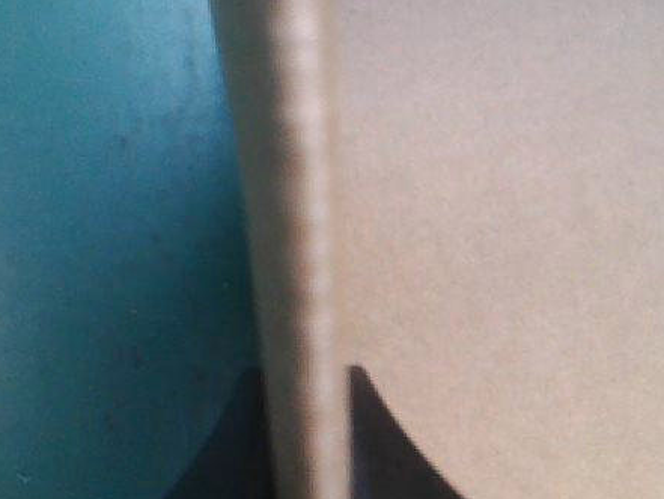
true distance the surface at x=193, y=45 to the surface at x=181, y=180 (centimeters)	3.7
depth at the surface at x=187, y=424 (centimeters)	21.6
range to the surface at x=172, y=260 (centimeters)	20.8
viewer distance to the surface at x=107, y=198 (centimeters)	20.3
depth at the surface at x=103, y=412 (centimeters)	21.1
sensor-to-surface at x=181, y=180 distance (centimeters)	20.5
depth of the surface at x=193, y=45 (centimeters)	20.0
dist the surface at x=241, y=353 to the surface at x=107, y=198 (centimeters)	5.8
